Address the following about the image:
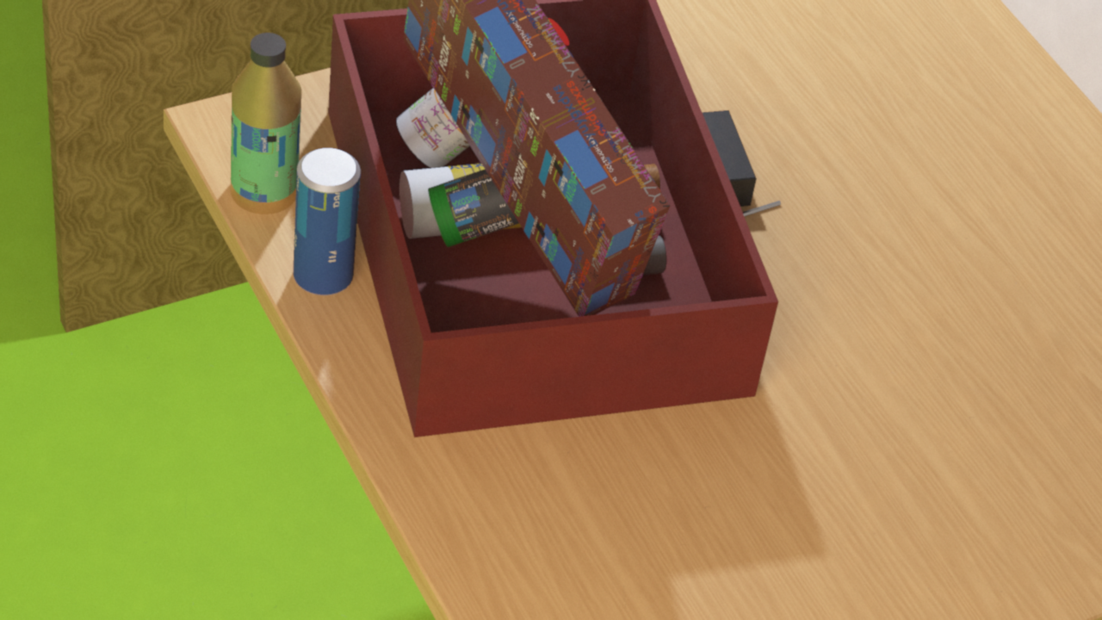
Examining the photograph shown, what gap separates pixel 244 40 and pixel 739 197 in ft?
2.316

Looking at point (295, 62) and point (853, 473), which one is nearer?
point (853, 473)

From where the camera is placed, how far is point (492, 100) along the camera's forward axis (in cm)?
205.5

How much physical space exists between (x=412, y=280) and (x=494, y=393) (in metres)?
0.117

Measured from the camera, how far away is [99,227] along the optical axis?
2.878 metres

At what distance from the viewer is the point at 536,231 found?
2.112m

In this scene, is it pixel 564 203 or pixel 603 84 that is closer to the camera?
pixel 564 203

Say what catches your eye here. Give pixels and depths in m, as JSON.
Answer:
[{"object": "bottle", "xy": [265, 129], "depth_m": 2.192}, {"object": "can", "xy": [325, 221], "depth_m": 2.135}]

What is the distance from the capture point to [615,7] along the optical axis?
2.345m

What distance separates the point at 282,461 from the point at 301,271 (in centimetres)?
72.4

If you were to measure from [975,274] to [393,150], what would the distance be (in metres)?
0.545

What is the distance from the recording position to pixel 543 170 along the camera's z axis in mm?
2022

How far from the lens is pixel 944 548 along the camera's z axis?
6.843 feet

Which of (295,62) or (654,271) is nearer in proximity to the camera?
(654,271)

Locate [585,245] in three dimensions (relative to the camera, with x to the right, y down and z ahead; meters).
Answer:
(0.028, -0.051, 2.017)

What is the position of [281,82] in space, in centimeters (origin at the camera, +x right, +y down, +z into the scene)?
(-23.2, -19.6, 217.4)

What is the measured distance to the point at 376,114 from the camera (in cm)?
236.7

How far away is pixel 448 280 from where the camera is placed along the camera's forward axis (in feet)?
7.321
